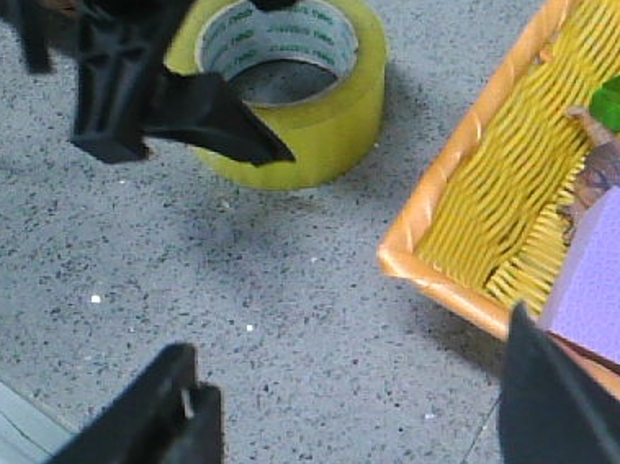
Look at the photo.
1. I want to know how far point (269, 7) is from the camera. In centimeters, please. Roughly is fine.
38 cm
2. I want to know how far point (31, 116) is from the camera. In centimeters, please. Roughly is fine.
44 cm
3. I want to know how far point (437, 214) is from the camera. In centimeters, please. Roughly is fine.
32 cm
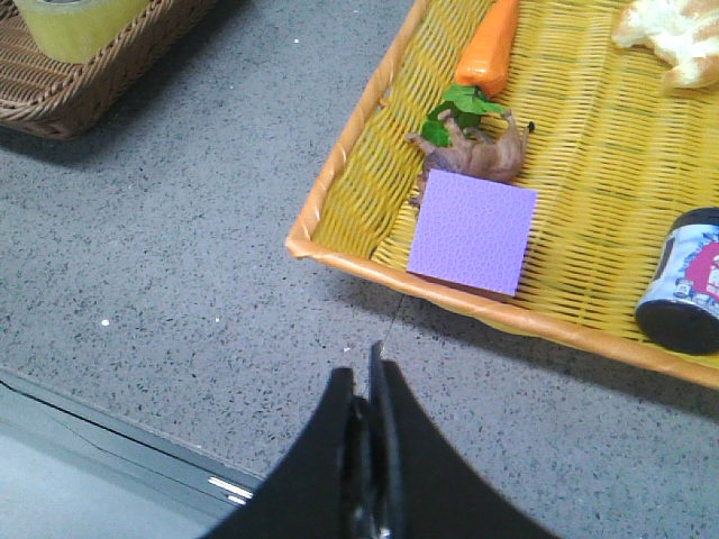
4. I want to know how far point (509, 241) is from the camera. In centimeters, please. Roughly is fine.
30 cm
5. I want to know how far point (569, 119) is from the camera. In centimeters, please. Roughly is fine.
44 cm
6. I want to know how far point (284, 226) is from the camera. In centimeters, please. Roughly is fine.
40 cm
